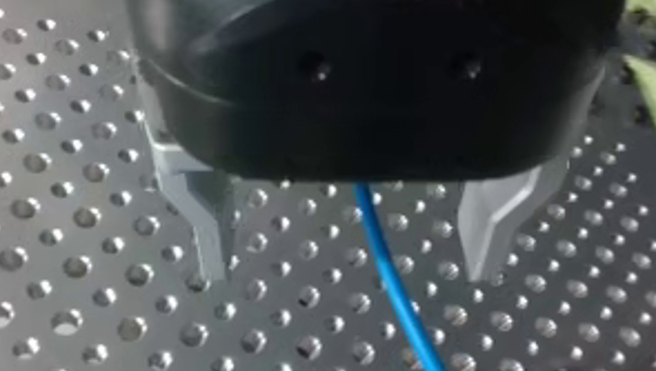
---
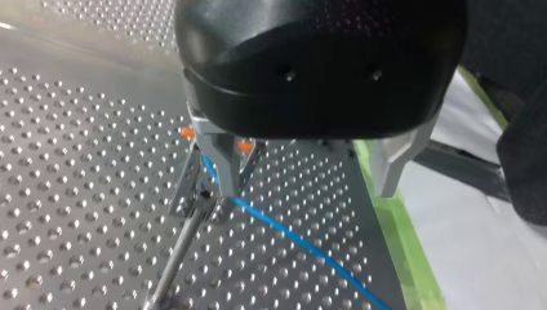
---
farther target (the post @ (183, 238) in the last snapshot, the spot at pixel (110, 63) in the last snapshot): The spot at pixel (110, 63) in the last snapshot.
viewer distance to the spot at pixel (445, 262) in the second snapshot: 44 centimetres.
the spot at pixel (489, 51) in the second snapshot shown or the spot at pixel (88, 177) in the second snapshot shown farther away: The spot at pixel (489, 51) in the second snapshot shown.
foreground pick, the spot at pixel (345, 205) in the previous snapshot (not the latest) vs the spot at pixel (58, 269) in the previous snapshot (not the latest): The spot at pixel (58, 269) in the previous snapshot (not the latest).
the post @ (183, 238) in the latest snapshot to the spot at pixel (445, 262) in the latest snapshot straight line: 33 centimetres.
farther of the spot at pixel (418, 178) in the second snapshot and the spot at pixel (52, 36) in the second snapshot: The spot at pixel (418, 178) in the second snapshot.
